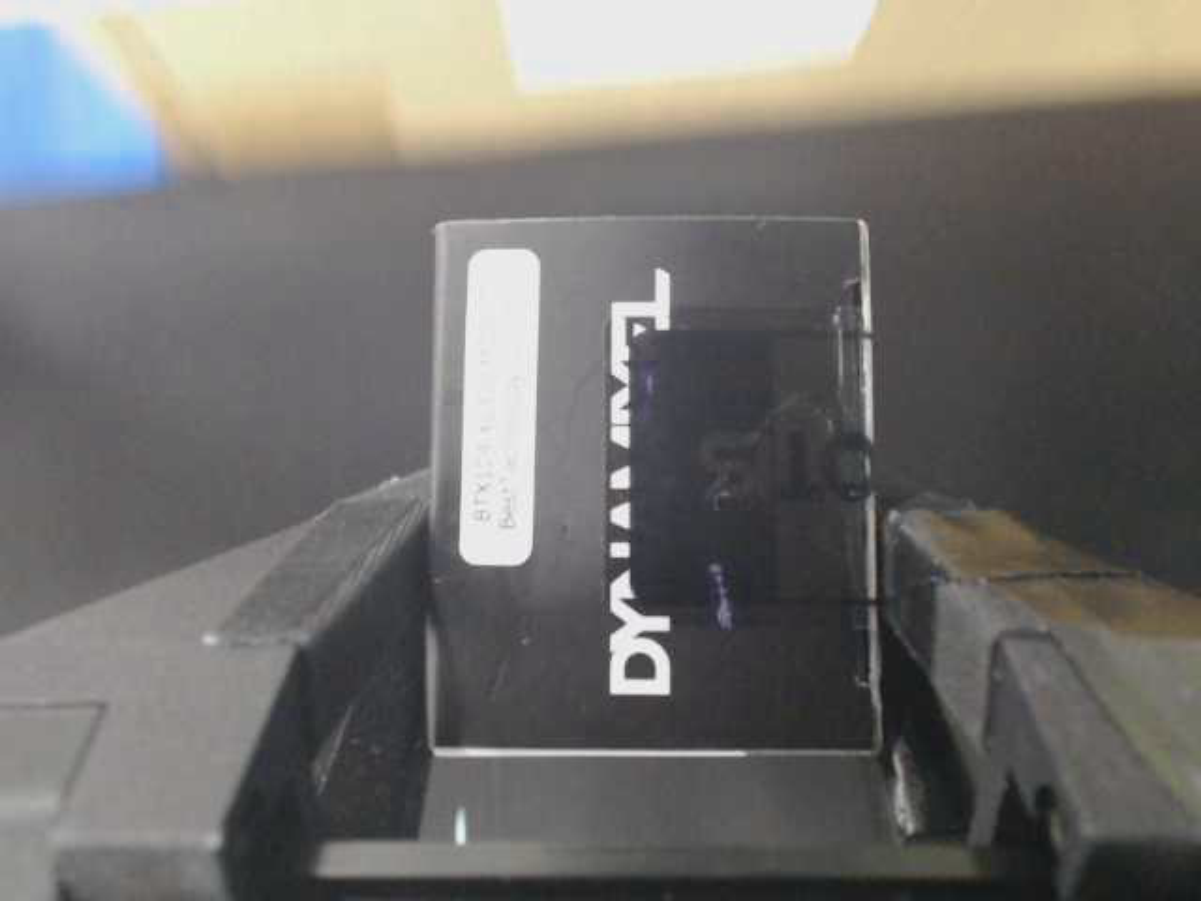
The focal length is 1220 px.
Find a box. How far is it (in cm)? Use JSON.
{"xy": [652, 520], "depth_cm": 12.9}
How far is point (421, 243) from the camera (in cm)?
28.5
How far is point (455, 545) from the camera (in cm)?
13.0
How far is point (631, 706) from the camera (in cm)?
12.6
